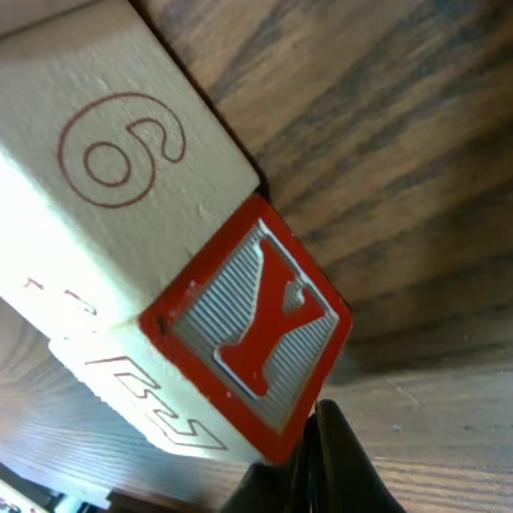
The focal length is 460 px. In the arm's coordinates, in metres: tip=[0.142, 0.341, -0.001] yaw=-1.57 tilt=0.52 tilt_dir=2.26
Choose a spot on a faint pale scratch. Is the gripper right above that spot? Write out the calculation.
Faint pale scratch: pixel (389, 382)
Where the gripper would land: (327, 381)
Error right in the image ≈ 0.014 m
Error up in the image ≈ 0.009 m
Image right, in the arm's axes = (cos(yaw), sin(yaw)) = (cos(-1.57), sin(-1.57)) = (0.001, -1.000)
Image up, in the arm's axes = (-sin(yaw), cos(yaw)) = (1.000, 0.001)
Move = error right × image right + error up × image up = 0.014 × (0.001, -1.000) + 0.009 × (1.000, 0.001) = (0.009, -0.014) m
Target = tip + move = (0.142, 0.341) + (0.009, -0.014) = (0.151, 0.327) m
Distance to move = √(0.009² + (-0.014)²) = 0.017 m
Lined up (within 0.02 m)? 0.017 < 0.02, so yes
